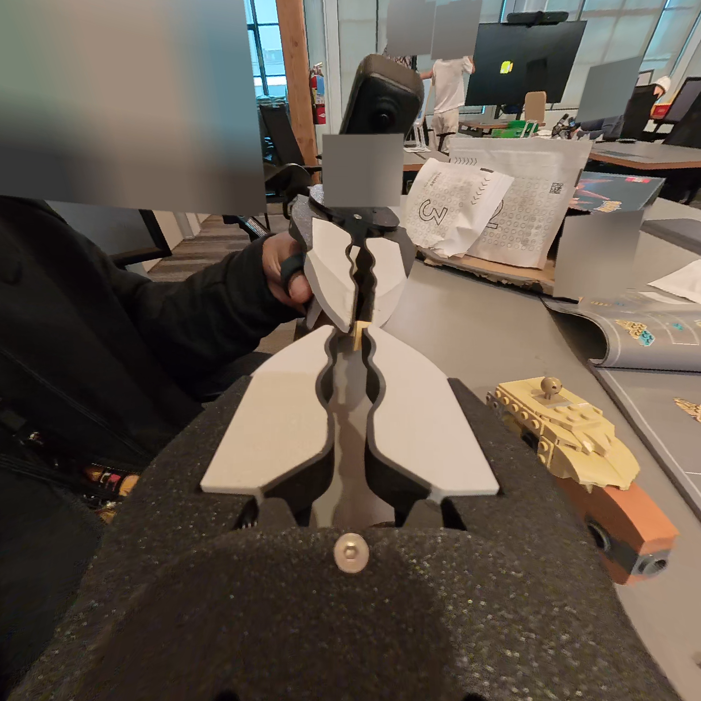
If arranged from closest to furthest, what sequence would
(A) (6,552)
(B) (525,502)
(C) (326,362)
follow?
(B) (525,502), (C) (326,362), (A) (6,552)

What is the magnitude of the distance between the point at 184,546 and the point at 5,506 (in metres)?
0.184

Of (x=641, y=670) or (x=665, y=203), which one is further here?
(x=665, y=203)

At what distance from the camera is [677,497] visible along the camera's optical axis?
0.566ft

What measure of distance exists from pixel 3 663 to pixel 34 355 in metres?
0.153

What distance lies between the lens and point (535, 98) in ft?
8.899

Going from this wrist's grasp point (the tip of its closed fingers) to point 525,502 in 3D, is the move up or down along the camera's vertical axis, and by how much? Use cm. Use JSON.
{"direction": "down", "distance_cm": 4.1}

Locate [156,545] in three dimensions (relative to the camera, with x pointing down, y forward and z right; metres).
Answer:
(0.036, 0.054, -0.035)

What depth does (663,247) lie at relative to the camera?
1.465ft

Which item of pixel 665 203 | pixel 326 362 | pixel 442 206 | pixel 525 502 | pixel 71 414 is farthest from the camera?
pixel 665 203

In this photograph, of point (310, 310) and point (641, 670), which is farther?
point (310, 310)

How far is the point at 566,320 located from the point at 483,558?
0.340 meters

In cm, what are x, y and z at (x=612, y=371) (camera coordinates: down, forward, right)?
(1.7, 24.5, 21.8)

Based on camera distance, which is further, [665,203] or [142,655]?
[665,203]

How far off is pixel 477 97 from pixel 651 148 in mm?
3061

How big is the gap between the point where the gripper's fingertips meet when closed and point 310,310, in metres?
0.065

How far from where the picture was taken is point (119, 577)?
0.049 meters

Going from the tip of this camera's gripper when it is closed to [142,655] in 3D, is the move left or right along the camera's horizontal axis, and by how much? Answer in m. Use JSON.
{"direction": "left", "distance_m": 0.027}

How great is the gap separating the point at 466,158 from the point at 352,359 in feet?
1.090

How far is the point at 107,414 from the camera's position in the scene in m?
0.214

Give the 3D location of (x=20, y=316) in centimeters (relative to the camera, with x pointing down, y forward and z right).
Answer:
(-2.1, 18.4, -20.6)

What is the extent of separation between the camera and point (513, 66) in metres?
4.047

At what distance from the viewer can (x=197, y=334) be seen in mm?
307

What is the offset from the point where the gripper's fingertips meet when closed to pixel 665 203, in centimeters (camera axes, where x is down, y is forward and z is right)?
(-29.8, 47.4, 66.2)

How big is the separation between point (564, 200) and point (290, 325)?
1.584 meters

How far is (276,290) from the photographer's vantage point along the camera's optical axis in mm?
280

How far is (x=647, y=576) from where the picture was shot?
126 mm
